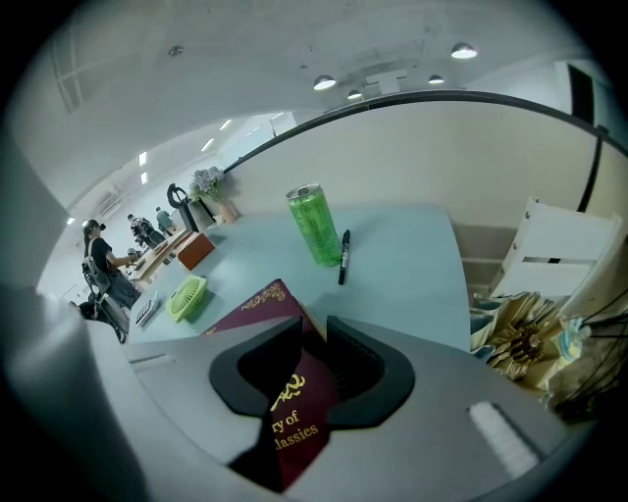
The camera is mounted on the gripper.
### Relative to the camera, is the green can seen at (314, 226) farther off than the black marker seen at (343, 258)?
No.

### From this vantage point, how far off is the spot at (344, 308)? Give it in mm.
The depth is 206 millimetres.

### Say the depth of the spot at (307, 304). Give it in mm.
The depth is 231 millimetres.

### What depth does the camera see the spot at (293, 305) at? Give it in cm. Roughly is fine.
I'd say 13 centimetres.

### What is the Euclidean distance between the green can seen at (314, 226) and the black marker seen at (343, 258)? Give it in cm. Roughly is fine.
~9 centimetres

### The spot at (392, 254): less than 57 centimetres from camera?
Yes.

